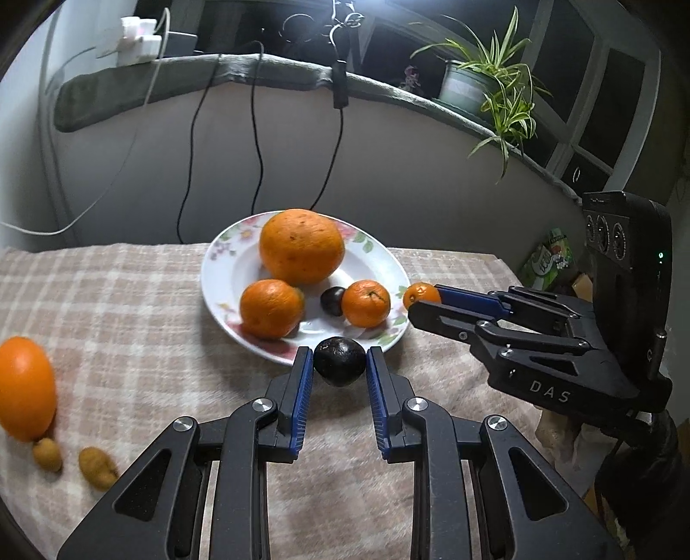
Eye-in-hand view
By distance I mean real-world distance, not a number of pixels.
point-to-point distance the point at (310, 109)–the point at (327, 340) ... 31 cm
less depth (the point at (478, 344) vs the point at (391, 362)) ... the point at (478, 344)
the point at (126, 200) or the point at (464, 390) farther away ... the point at (126, 200)
camera depth of the point at (327, 340) ... 12 cm
nearest pick (the point at (310, 109), the point at (256, 205)) ... the point at (310, 109)
Euclidean the point at (391, 362)–the point at (464, 390) ... 7 cm
